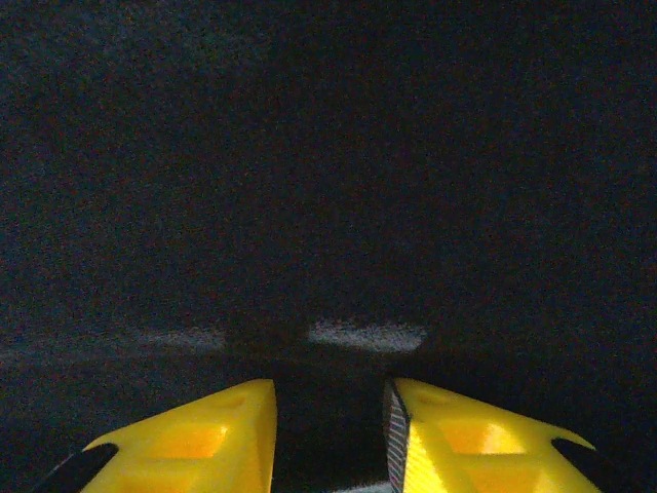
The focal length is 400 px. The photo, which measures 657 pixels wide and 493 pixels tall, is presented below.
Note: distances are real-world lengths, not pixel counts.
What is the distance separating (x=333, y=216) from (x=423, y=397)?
1.57 inches

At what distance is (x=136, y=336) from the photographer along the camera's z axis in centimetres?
10.4

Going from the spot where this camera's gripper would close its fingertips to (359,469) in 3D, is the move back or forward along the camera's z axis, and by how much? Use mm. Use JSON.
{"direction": "forward", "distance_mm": 22}

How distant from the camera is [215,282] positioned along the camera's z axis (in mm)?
92

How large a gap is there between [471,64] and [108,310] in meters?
0.098

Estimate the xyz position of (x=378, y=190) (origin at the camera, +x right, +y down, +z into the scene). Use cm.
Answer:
(1.0, -1.1, 7.7)

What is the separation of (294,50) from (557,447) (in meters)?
0.075

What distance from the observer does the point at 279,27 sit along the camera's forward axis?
67 mm

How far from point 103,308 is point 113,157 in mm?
41

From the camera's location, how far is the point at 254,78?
0.071m

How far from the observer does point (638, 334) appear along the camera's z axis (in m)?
0.081

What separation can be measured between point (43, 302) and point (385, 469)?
10.2 centimetres

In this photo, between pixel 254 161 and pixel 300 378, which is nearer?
pixel 254 161

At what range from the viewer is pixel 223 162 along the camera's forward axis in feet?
0.259

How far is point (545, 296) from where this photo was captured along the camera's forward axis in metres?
0.081

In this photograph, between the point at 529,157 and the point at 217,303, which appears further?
the point at 217,303

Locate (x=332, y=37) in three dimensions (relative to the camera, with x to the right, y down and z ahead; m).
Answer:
(0.001, -0.035, 0.066)

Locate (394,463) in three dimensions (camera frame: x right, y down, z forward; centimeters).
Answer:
(1.5, 4.4, 8.2)

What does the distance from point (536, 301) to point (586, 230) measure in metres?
0.017

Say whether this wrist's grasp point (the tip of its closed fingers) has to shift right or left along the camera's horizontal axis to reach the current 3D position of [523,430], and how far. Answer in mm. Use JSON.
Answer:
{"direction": "right", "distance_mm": 31}

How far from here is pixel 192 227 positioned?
0.087 metres

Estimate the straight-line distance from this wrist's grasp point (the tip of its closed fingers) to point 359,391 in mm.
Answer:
11

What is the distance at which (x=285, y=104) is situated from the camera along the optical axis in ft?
0.237

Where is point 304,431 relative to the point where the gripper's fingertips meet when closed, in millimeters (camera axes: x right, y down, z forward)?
(-7, 16, 18)
